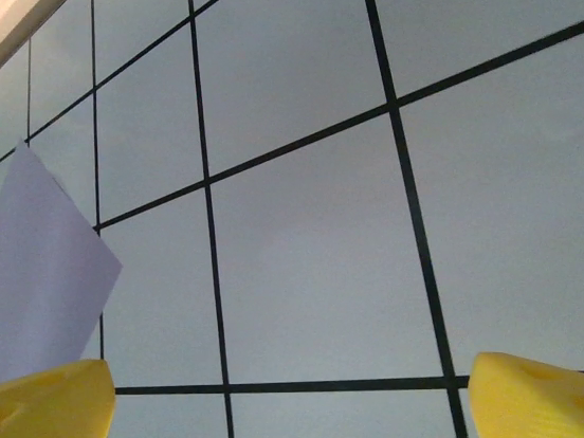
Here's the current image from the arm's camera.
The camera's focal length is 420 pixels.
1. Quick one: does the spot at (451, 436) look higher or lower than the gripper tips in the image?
Lower.
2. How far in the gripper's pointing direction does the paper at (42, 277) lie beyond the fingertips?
186mm.
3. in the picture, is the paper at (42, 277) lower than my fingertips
No.
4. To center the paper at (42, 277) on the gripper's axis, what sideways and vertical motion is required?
Left: 176mm, down: 98mm.
